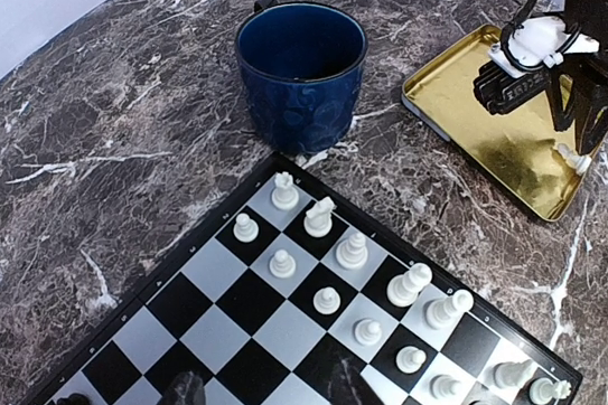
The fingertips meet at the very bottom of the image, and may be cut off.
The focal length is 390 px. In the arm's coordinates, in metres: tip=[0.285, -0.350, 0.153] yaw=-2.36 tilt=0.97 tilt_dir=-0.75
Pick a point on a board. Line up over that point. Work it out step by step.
Board: pixel (209, 316)
Where the gripper would land: (281, 392)
Error right in the image: about -0.043 m
Error up in the image: about 0.047 m
Image right, in the arm's axes = (cos(yaw), sin(yaw)) = (cos(-2.36), sin(-2.36)) = (-0.710, -0.704)
Image up, in the arm's axes = (-sin(yaw), cos(yaw)) = (0.704, -0.710)
Move = error right * image right + error up * image up = -0.043 * (-0.710, -0.704) + 0.047 * (0.704, -0.710) = (0.064, -0.003) m
New position = tip + move = (0.285, -0.350) + (0.064, -0.003) = (0.349, -0.353) m
Length of the move = sqrt(0.064^2 + (-0.003)^2) = 0.064 m
Lined up before moving (within 0.02 m)? 0.064 >= 0.02, so no
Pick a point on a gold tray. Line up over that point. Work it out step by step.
Gold tray: pixel (511, 146)
Where the gripper would land: (281, 392)
Error right in the image: about 0.204 m
Error up in the image: about 0.170 m
Image right, in the arm's axes = (cos(yaw), sin(yaw)) = (cos(-2.36), sin(-2.36)) = (-0.710, -0.704)
Image up, in the arm's axes = (-sin(yaw), cos(yaw)) = (0.704, -0.710)
Move = error right * image right + error up * image up = 0.204 * (-0.710, -0.704) + 0.170 * (0.704, -0.710) = (-0.025, -0.264) m
New position = tip + move = (0.285, -0.350) + (-0.025, -0.264) = (0.260, -0.614) m
Length of the move = sqrt((-0.025)^2 + (-0.264)^2) = 0.265 m
Lined up before moving (within 0.02 m)? 0.265 >= 0.02, so no
